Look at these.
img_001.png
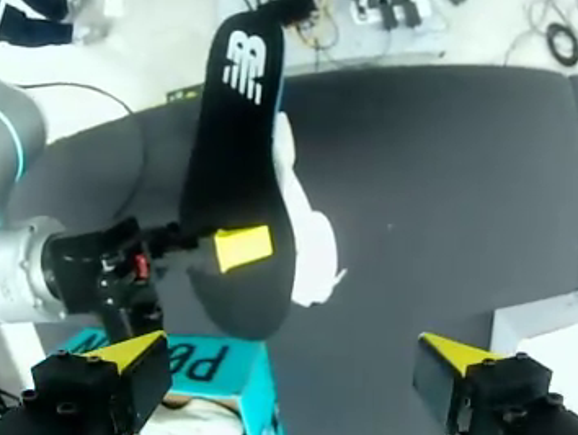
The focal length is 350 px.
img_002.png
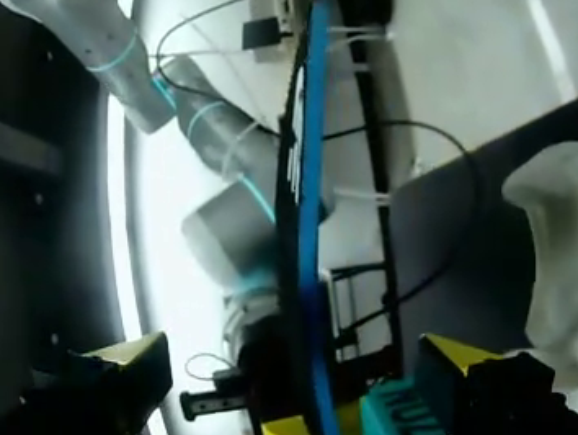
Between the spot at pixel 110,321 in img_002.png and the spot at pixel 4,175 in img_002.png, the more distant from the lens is the spot at pixel 110,321 in img_002.png.
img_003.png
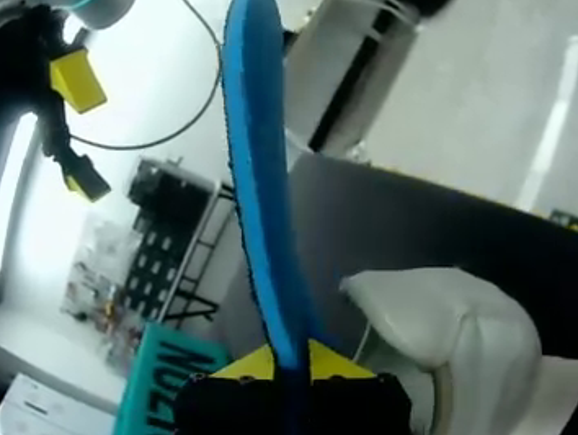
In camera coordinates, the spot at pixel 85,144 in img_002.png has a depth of 2.849 metres.
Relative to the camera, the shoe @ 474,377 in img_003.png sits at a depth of 0.107 metres.
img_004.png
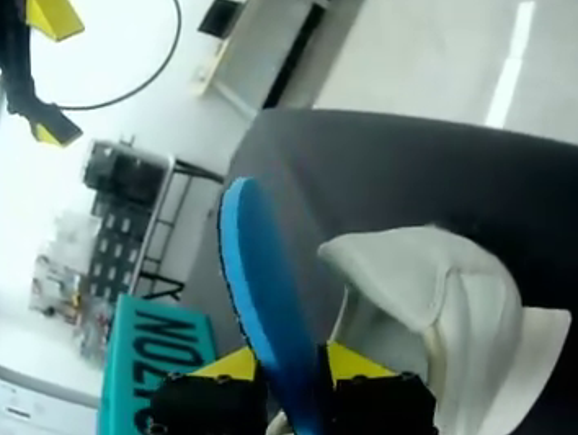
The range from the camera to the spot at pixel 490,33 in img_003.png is 1.397 metres.
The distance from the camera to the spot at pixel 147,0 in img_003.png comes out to 2.370 metres.
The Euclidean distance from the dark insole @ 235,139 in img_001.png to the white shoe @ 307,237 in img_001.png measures 0.212 metres.
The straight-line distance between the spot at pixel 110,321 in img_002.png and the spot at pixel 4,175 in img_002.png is 1.601 metres.
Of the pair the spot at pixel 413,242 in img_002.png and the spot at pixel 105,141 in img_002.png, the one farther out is the spot at pixel 105,141 in img_002.png.
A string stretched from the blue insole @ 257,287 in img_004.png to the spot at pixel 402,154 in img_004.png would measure 0.230 metres.
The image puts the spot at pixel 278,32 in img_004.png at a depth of 2.717 metres.
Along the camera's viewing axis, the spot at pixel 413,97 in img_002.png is 2.283 metres out.
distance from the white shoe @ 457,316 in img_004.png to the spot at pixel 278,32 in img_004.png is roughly 3.100 metres
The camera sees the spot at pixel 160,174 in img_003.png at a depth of 2.466 metres.
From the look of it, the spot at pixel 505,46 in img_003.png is 1.268 metres from the camera.
